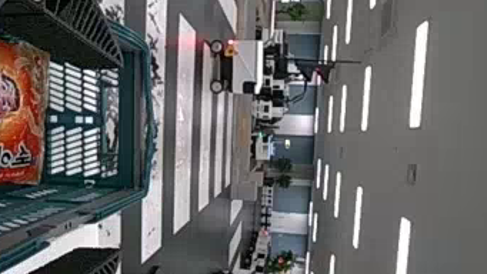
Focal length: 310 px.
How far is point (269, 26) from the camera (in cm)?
993.9
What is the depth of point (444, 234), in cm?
300.1
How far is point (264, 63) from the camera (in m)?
8.778
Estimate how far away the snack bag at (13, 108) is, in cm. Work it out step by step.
Physical size ≈ 15.1 cm
Opposite edges: (13, 43), (13, 183)
Size in the image = 183 - 43 = 140 px
Depth = focal length · physical size / size in the image = 310 · 15.1 / 140 = 33.4 cm
